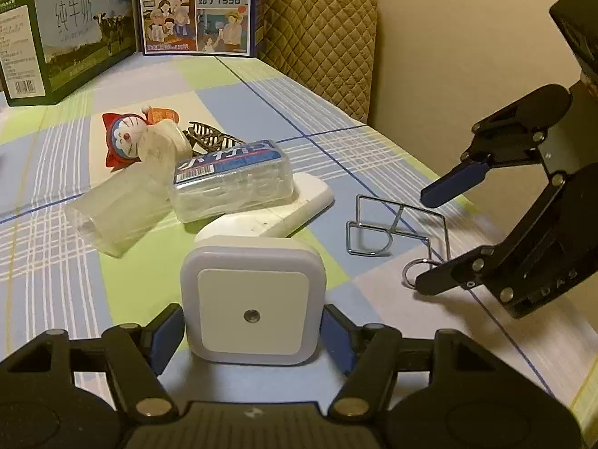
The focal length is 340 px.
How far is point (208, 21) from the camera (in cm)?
51.5
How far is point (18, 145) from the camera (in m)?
0.34
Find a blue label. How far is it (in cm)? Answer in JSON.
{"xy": [260, 151], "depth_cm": 23.5}
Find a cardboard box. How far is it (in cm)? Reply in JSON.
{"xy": [59, 29], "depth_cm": 37.6}
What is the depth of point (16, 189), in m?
0.28
